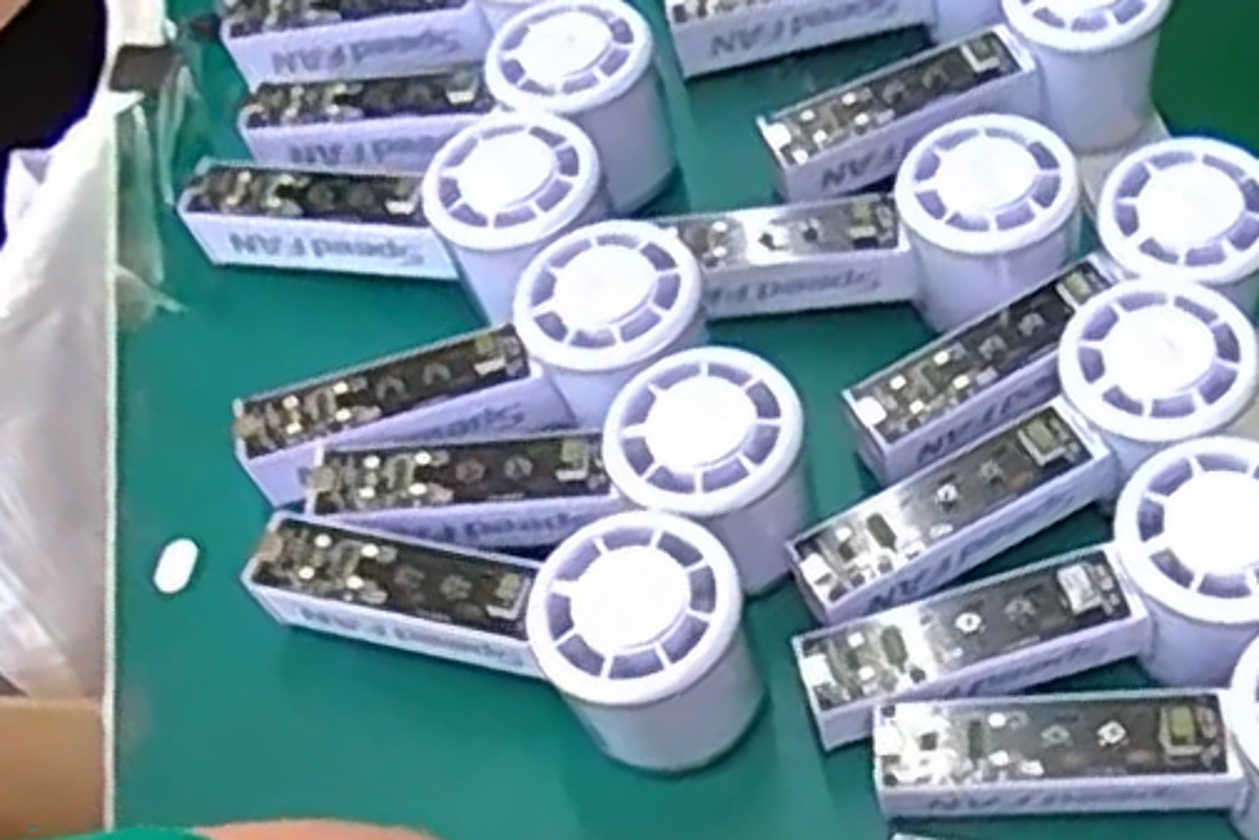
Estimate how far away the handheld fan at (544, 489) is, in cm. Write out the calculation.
Edge pixels: (326, 454), (802, 530)
Physical span ≈ 14.6 cm
Span in the image = sqrt((802 - 326)^2 + (530 - 454)^2) = 482 px
Focal length ≈ 1530 px
Distance = focal length * physical span / span in the image = 1530 * 14.6 / 482 = 46.3 cm
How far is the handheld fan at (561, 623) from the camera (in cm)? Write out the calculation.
Edge pixels: (272, 520), (757, 719)
Physical span ≈ 15.2 cm
Span in the image = sqrt((757 - 272)^2 + (719 - 520)^2) = 524 px
Distance = focal length * physical span / span in the image = 1530 * 15.2 / 524 = 44.4 cm
